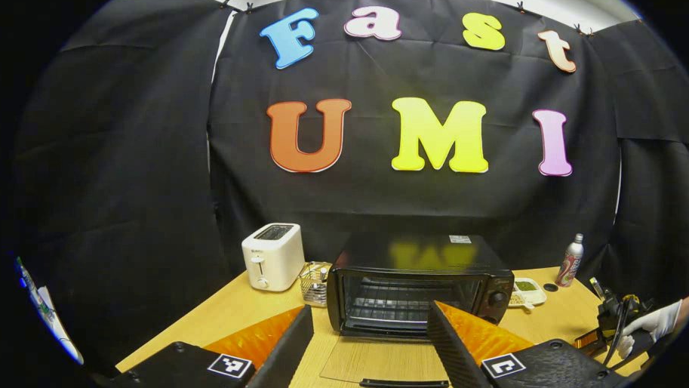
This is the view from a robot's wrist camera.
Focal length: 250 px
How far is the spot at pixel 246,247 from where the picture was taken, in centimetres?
About 53.5 cm
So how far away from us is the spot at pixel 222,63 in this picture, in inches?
About 29.8 in
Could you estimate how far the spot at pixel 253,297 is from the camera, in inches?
About 20.5 in
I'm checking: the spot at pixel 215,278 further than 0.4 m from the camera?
Yes
